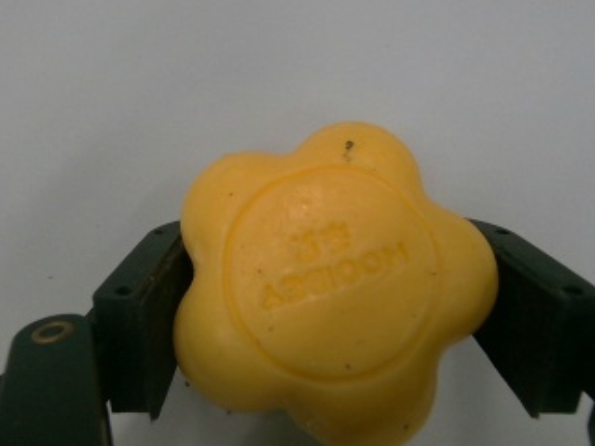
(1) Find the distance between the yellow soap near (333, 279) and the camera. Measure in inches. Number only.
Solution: 2.6
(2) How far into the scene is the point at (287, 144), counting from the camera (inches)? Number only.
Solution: 4.7
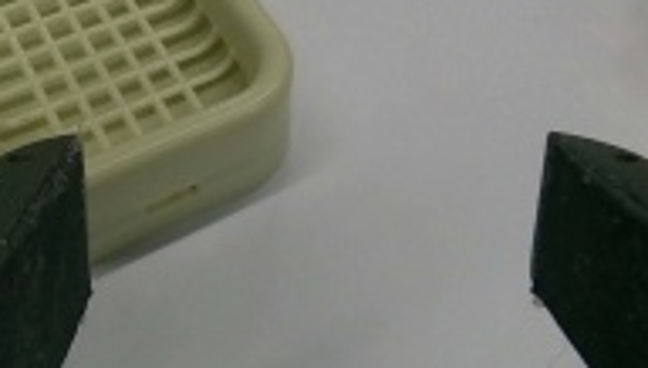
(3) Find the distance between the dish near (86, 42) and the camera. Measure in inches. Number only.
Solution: 7.6
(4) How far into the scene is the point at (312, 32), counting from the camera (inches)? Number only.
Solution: 9.0
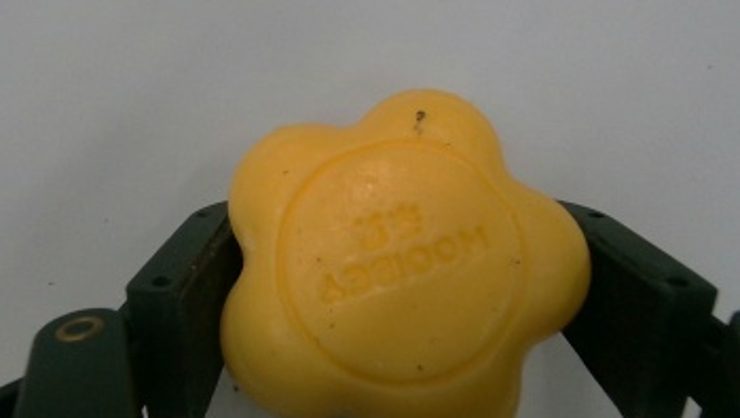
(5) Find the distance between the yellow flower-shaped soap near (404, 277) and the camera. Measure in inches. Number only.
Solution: 2.6
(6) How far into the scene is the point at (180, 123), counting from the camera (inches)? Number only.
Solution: 4.5
